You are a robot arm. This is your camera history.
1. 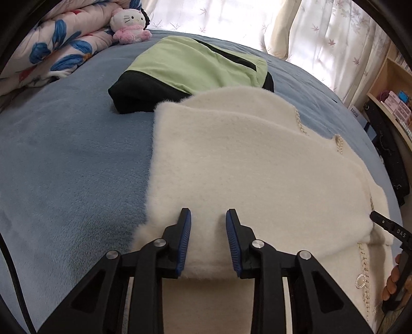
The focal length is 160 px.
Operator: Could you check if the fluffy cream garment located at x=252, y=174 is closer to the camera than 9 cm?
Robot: Nope
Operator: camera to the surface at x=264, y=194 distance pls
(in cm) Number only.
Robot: 13.9
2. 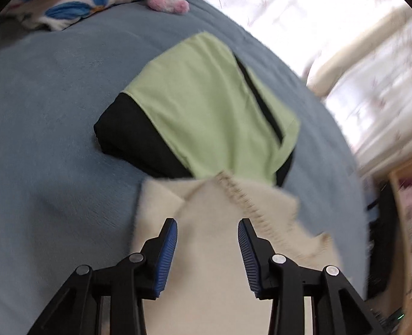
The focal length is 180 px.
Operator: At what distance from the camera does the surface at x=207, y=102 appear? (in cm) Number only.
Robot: 24.4
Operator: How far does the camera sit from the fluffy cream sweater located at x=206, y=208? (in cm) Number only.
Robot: 18.9
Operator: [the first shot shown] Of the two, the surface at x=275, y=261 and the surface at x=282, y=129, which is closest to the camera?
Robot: surface at x=275, y=261
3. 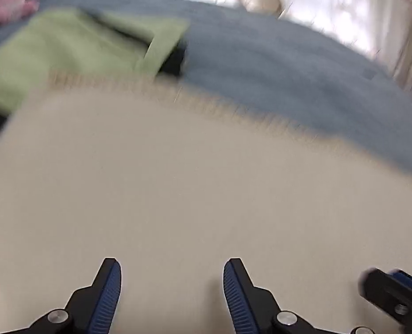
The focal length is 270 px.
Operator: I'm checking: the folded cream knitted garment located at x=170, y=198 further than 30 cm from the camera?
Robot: Nope
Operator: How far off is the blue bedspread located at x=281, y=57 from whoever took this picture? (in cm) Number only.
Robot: 54.5
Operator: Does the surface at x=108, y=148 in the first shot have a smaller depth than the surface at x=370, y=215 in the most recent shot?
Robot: Yep
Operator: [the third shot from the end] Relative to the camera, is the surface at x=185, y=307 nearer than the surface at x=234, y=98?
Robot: Yep
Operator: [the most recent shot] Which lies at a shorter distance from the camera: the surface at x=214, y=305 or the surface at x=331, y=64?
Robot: surface at x=214, y=305
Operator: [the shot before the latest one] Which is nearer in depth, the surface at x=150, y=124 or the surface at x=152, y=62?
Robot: surface at x=150, y=124
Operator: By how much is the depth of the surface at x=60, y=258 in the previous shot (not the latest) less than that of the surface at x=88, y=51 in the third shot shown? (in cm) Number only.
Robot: 18.7
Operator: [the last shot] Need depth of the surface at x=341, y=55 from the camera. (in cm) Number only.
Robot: 76.0
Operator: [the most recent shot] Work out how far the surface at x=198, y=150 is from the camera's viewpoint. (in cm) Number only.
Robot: 22.9
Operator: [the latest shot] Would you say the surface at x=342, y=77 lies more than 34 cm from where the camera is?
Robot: Yep
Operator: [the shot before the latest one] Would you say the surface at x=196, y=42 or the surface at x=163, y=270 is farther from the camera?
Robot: surface at x=196, y=42
